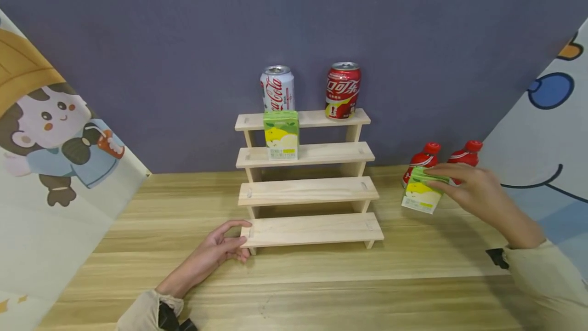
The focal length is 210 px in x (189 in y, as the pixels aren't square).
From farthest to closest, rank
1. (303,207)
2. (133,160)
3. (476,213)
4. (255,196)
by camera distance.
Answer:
(133,160) → (303,207) → (255,196) → (476,213)

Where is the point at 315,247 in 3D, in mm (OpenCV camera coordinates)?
(52, 197, 468)

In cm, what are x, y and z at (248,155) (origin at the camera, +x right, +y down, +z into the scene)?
(-9.6, -2.6, 47.5)

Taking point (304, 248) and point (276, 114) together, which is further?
point (304, 248)

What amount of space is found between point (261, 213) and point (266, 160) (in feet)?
0.578

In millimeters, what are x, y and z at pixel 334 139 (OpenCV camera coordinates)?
(114, -79, 573)

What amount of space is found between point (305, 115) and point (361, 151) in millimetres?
156

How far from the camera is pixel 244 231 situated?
45.5cm

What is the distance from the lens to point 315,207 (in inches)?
22.32

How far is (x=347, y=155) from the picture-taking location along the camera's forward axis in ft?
1.506

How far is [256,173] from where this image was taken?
26.04 inches

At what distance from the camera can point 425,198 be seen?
449 millimetres

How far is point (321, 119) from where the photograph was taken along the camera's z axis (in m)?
0.480

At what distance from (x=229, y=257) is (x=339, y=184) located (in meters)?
0.293

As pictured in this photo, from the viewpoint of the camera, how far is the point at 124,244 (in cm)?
49.0

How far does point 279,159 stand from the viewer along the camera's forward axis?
45.7 cm

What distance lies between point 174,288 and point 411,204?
500 millimetres

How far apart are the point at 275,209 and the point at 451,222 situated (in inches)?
16.39

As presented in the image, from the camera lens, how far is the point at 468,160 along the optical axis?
1.709 ft

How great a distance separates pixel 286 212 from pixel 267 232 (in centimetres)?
11.1

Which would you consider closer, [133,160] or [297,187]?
[297,187]

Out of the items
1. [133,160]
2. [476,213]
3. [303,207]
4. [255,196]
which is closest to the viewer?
[476,213]
